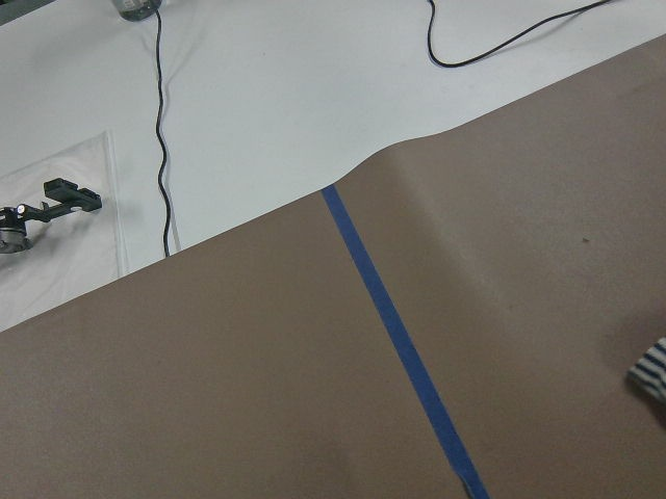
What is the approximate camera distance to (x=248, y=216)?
0.483 meters

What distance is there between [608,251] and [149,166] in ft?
1.539

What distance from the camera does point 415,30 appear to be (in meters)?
0.564

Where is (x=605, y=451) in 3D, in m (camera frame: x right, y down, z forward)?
(0.128, 0.094, 0.227)

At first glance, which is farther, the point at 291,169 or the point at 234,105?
the point at 234,105

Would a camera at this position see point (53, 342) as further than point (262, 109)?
No

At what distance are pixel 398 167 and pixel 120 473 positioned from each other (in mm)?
255

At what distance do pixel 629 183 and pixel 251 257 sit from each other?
24.1cm

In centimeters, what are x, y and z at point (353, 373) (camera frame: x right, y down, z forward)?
(1.1, 6.9, 27.4)

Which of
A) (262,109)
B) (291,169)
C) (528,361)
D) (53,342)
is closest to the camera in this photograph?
(528,361)

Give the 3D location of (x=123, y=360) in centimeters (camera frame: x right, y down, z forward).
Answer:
(-13.6, 7.0, 31.4)

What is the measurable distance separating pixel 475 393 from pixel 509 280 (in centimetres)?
6.9

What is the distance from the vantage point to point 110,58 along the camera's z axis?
67.7 centimetres

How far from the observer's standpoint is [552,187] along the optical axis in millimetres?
302

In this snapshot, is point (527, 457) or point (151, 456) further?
point (151, 456)

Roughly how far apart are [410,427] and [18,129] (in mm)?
659

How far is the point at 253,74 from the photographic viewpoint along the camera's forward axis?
0.591 m

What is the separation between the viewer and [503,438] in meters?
0.239

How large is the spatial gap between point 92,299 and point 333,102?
1.071ft

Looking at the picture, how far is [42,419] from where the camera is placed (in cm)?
30.7

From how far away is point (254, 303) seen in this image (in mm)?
311

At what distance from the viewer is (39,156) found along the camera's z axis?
0.607 metres

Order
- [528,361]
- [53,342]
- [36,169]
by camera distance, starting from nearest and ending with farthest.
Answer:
[528,361], [53,342], [36,169]
